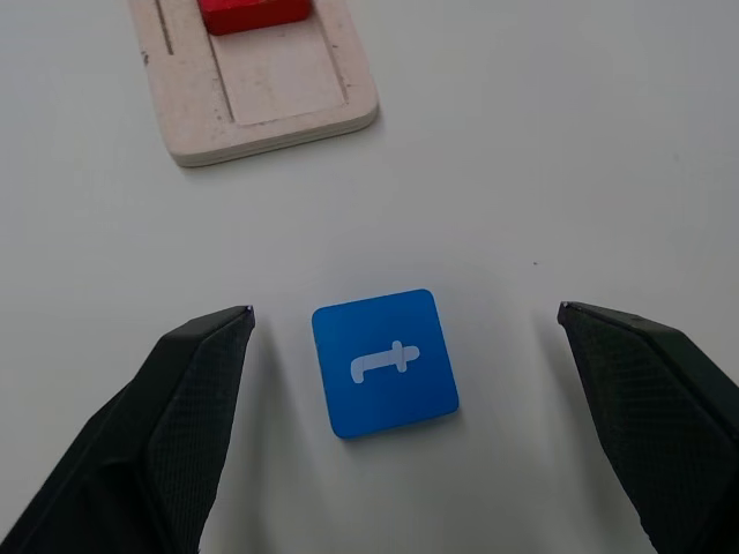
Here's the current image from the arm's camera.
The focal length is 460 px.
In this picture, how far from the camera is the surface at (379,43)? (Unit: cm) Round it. Estimated at 15 centimetres.
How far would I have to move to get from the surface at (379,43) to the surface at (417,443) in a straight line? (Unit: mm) Estimated: 126 millimetres.
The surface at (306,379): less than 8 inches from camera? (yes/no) yes
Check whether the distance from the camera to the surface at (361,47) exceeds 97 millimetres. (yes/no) yes
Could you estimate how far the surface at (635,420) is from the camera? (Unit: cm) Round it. It's 7 centimetres away.
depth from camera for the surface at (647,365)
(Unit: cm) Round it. Close to 7 centimetres.
